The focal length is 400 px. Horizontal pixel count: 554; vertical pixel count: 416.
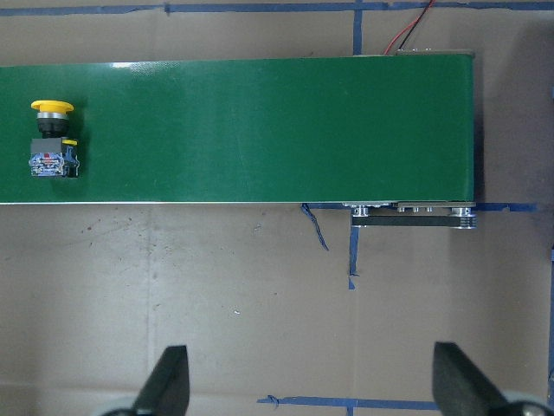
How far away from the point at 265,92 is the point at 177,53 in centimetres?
15.3

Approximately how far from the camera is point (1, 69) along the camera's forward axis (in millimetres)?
437

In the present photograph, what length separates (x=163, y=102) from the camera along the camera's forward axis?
426 mm

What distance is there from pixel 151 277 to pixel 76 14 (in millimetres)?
344

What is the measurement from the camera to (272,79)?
419mm

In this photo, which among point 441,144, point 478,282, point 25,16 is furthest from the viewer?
point 25,16

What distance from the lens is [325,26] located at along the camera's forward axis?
487 mm

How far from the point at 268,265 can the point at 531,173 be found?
32.9 centimetres

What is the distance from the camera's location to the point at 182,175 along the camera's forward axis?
424mm

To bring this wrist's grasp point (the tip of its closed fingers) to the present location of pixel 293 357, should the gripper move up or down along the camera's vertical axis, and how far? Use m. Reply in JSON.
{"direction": "down", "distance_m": 0.124}

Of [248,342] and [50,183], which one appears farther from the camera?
[248,342]

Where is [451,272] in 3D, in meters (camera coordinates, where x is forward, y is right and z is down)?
(0.479, 0.205, 0.077)

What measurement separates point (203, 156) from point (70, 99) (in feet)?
0.521

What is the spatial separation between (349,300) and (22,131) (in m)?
0.415

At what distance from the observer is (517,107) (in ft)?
1.552

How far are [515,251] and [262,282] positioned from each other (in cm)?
30.2

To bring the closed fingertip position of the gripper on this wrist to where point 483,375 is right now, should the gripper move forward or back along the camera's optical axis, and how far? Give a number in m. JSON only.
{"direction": "back", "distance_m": 0.039}

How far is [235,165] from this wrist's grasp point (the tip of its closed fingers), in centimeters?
28.6

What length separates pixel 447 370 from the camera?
0.433 ft

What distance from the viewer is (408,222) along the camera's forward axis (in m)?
0.421

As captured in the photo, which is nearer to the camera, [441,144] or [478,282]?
[441,144]

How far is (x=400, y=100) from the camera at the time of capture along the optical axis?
41.2 centimetres

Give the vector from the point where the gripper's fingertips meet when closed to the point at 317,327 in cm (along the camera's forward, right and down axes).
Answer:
(32.9, 3.5, 8.7)

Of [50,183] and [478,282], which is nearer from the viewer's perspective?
[50,183]

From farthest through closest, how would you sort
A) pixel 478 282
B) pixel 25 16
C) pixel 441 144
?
pixel 25 16
pixel 478 282
pixel 441 144

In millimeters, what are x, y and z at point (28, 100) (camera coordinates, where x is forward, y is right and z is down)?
(435, -271, -117)

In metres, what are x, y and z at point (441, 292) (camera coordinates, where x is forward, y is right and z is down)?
(0.480, 0.193, 0.101)
